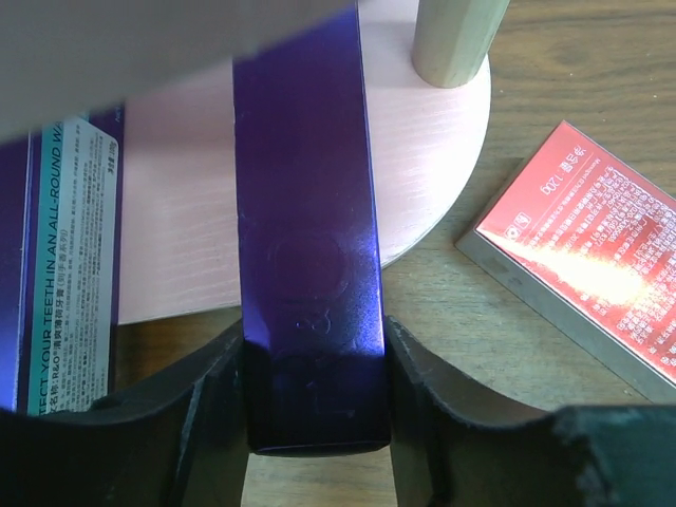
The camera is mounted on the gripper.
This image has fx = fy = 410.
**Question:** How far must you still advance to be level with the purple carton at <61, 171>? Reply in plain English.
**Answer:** 3.7 cm from the fingertips.

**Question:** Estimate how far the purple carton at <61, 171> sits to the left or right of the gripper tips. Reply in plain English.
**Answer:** Estimate: 9.0 cm left.

